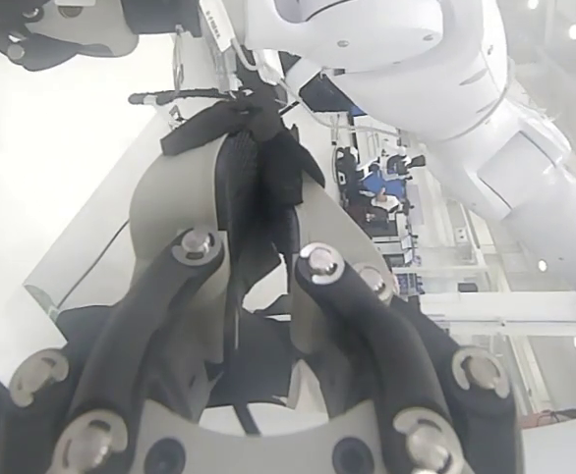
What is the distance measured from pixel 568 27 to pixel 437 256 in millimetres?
3189

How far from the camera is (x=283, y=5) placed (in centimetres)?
21.6

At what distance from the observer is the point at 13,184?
1.142 feet

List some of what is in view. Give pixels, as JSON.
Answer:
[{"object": "zip tie", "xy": [220, 126]}]

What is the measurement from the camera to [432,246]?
16.817ft

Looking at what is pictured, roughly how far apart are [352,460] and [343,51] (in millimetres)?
201

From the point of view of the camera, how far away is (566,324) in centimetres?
464.0

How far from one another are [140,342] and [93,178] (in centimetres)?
41.2

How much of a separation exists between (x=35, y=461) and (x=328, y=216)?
0.075 metres

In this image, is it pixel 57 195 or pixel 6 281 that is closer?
pixel 6 281

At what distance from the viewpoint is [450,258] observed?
5.318 meters

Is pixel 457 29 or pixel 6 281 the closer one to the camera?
pixel 457 29

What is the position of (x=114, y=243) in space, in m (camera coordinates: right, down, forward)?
(-0.606, 0.005, 1.534)

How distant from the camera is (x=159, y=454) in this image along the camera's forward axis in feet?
0.232

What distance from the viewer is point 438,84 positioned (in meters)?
0.266

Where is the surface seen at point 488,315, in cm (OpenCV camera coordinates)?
(201.8, 70.8, 479.4)

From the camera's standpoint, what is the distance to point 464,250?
209.97 inches
